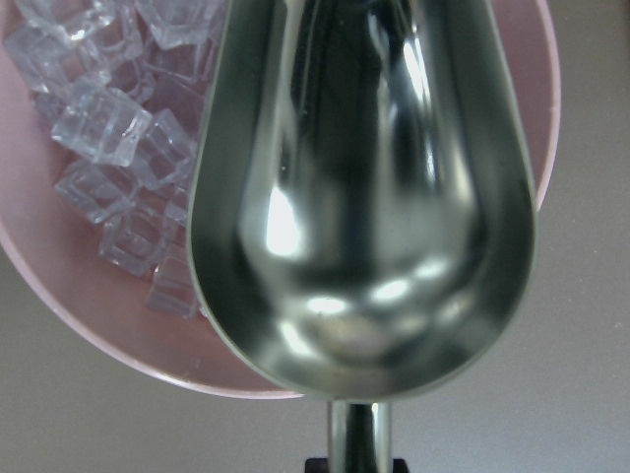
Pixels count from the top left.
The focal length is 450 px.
Prompt: i need the depth for pixel [350, 236]
Use a full sentence.
Response: In this image, the depth of pixel [350, 236] is roughly 156 millimeters.

Prompt: Okay, how far behind pixel [530, 165] does pixel [569, 387] sit? Use a full sentence.
Response: Relative to the camera, pixel [569, 387] is deeper than pixel [530, 165] by 147 millimeters.

Prompt: which one closer to camera, pixel [439, 308] or pixel [150, 104]? Use a full sentence.
Response: In this photo, of pixel [439, 308] and pixel [150, 104], the one closer to the camera is pixel [439, 308].

Prompt: How far into the scene is pixel [357, 253], counting from the camera? Use a full sentence.
Response: Pixel [357, 253] has a depth from the camera of 153 millimeters.

Prompt: Less than 80 millimeters between the lens and pixel [394, 394]? (Y/N)
Response: N

